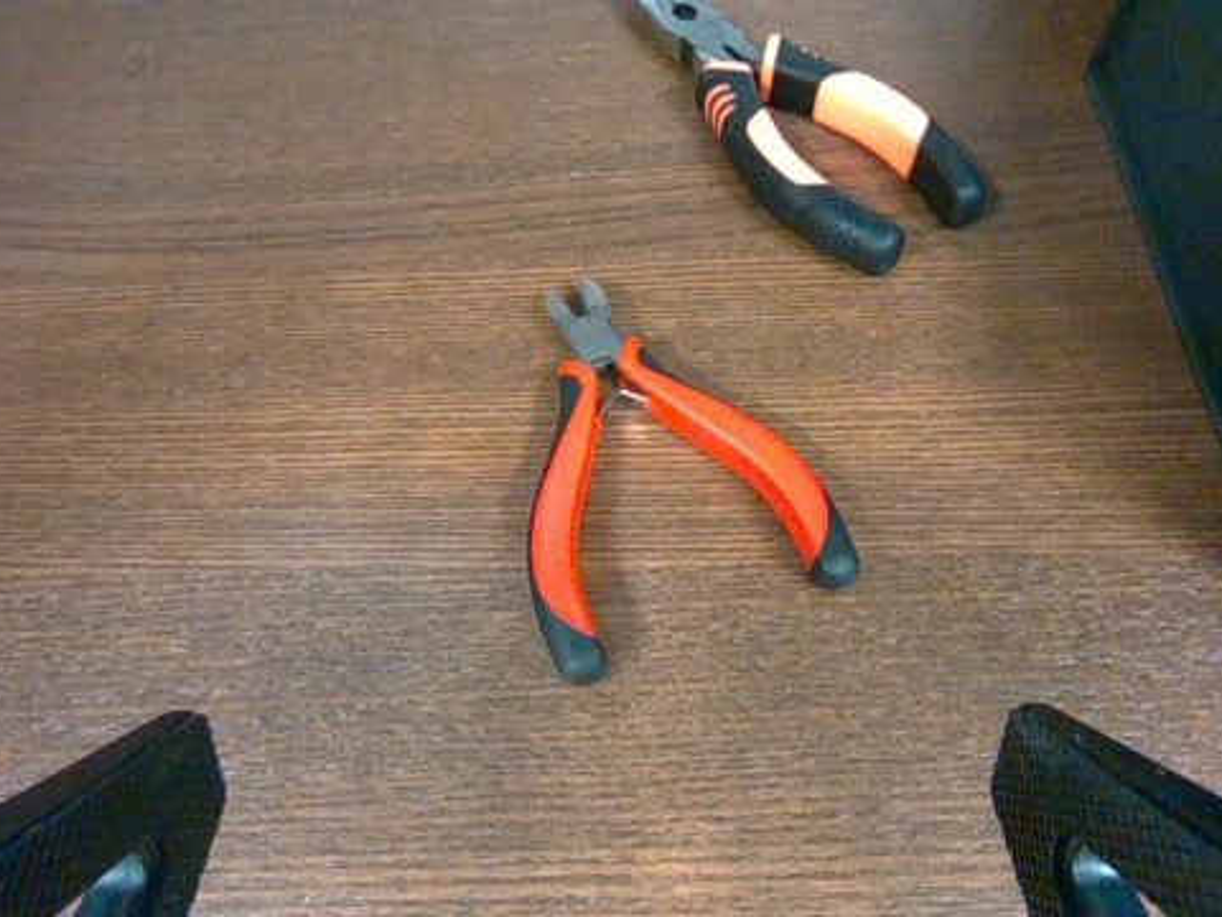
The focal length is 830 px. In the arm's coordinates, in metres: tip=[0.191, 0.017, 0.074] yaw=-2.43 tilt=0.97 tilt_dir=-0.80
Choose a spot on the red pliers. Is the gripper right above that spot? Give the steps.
Red pliers: pixel (721, 431)
Spot straight below the gripper: (640, 828)
Gap right in the picture: about 0.020 m
Gap up in the picture: about 0.088 m
Picture right, in the arm's axes = (cos(yaw), sin(yaw)) = (cos(-2.43), sin(-2.43)) = (-0.757, -0.653)
Picture up, in the arm's axes = (-sin(yaw), cos(yaw)) = (0.653, -0.757)
Move = gap right * picture right + gap up * picture up = 0.020 * (-0.757, -0.653) + 0.088 * (0.653, -0.757) = (0.042, -0.080) m
Target = tip + move = (0.191, 0.017) + (0.042, -0.080) = (0.233, -0.063) m
Length of the move = sqrt(0.042^2 + (-0.080)^2) = 0.090 m
Lined up (within 0.02 m)? 0.090 >= 0.02, so no
